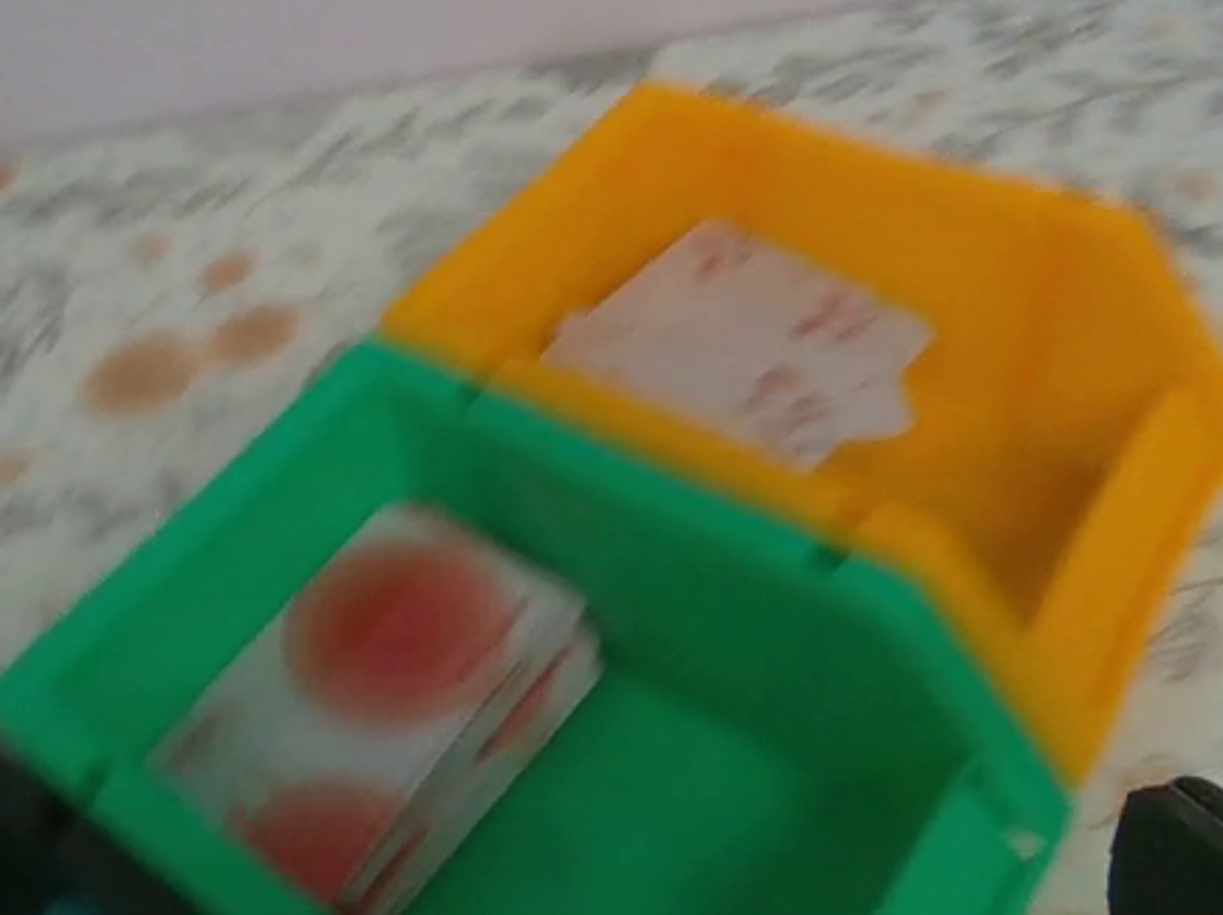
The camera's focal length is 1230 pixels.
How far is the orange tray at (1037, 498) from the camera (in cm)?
30.4
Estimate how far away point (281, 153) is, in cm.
49.2
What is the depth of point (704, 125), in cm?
34.0
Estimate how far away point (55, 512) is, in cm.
37.8
